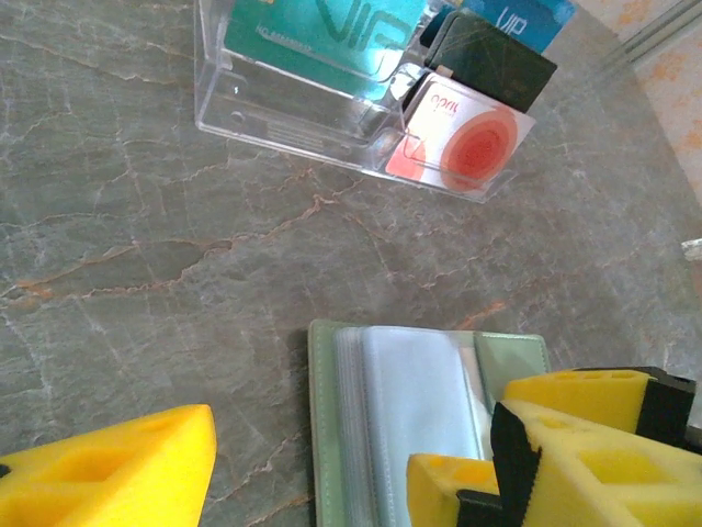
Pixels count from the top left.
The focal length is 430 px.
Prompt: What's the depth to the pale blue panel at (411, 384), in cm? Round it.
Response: about 19 cm

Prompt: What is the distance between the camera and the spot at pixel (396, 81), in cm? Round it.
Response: about 23 cm

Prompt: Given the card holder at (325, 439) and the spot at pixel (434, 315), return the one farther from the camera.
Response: the spot at pixel (434, 315)

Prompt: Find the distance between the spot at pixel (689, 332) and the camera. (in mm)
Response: about 418 mm

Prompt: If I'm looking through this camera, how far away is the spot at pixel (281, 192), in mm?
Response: about 205 mm

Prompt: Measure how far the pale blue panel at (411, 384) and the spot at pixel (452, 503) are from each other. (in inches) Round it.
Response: about 3 in

